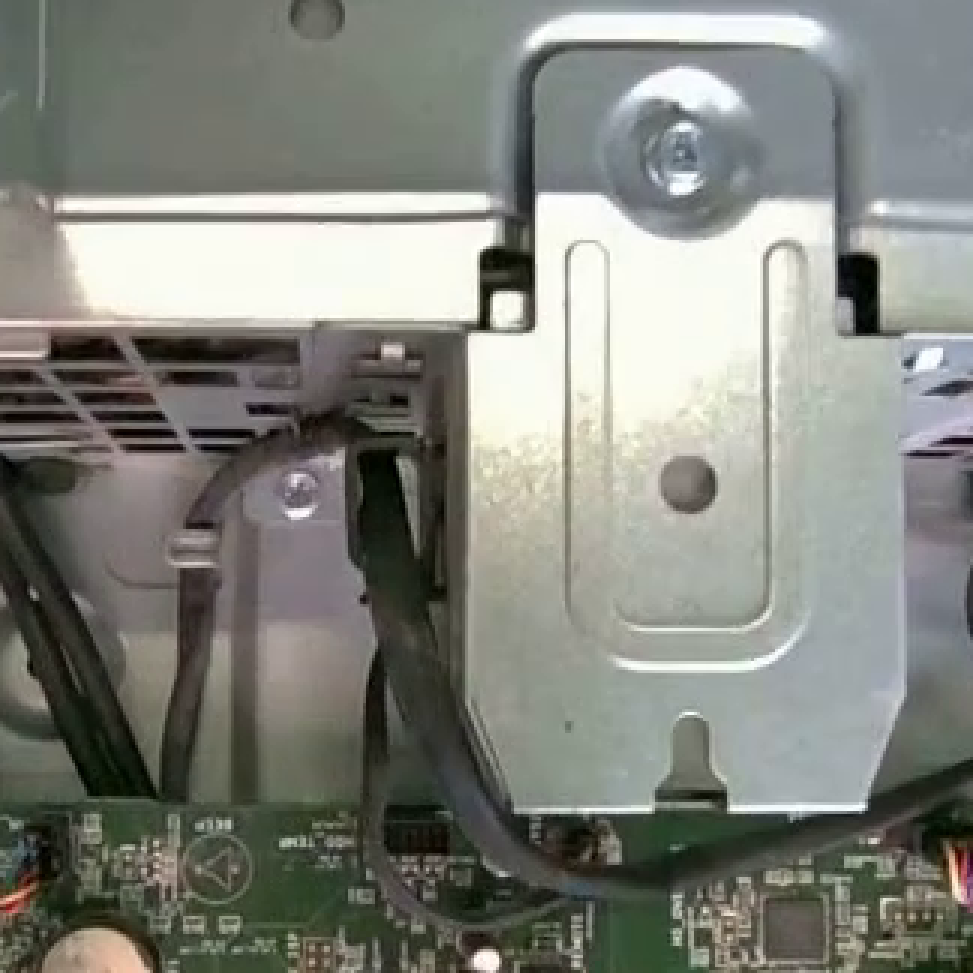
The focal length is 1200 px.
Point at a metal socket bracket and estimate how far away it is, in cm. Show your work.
Location: (680, 472)
Opposite edges: (678, 49), (678, 773)
Apparent span = 773 - 49 = 724 px
Physical span ~ 7.9 cm
Distance from the camera = focal length * physical span / apparent span = 1200 * 7.9 / 724 = 13.1 cm
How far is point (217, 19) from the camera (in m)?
0.13
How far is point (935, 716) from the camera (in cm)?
22.5
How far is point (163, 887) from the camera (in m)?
0.21
